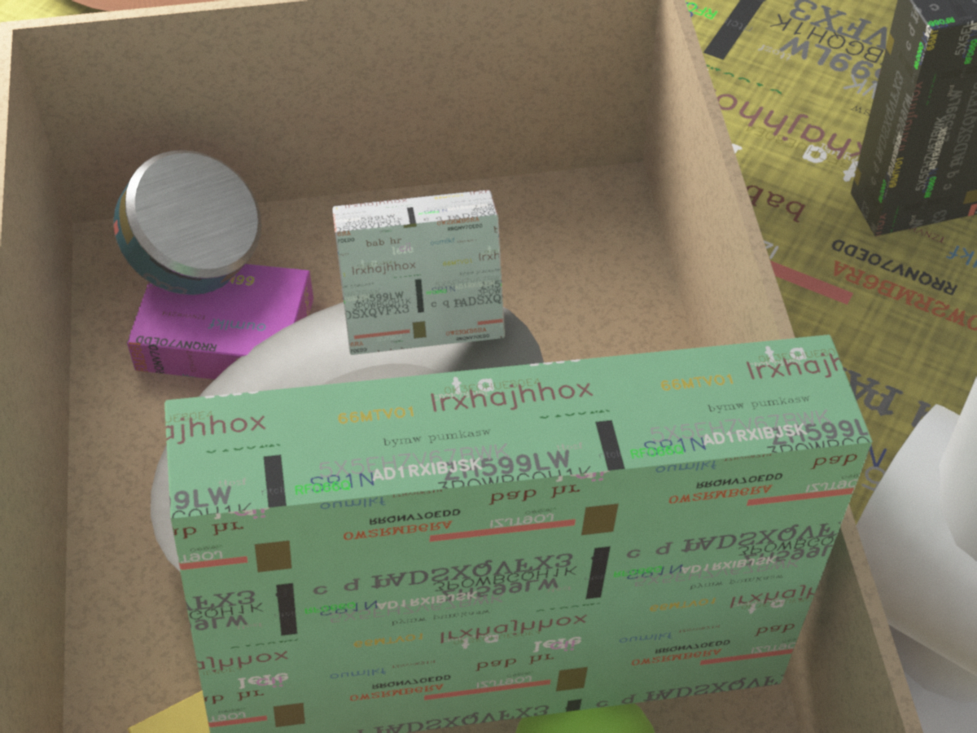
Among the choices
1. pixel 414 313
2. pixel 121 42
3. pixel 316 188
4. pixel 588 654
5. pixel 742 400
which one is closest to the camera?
pixel 742 400

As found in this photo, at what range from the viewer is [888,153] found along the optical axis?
1020 mm

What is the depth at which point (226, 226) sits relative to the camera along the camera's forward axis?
3.229 ft

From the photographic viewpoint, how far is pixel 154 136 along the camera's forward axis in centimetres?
102.8

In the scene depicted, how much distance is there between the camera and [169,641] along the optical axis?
891mm

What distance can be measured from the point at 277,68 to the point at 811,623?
0.466 metres

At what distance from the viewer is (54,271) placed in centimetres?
99.0

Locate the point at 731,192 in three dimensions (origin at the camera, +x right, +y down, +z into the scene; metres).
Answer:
(0.130, -0.093, 0.869)

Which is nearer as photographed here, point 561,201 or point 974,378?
point 974,378

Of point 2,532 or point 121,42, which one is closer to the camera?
point 2,532

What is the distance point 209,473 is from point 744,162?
59.6 centimetres

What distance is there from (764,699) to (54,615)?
1.258 ft

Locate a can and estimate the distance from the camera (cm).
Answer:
[187, 222], 97.3 cm

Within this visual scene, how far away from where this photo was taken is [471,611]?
69.2 centimetres

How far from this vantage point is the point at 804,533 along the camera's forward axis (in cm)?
68.8

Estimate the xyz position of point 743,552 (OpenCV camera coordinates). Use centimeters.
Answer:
(10.9, 7.9, 69.2)

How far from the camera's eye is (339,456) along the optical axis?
2.056ft

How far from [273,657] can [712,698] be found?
279 mm
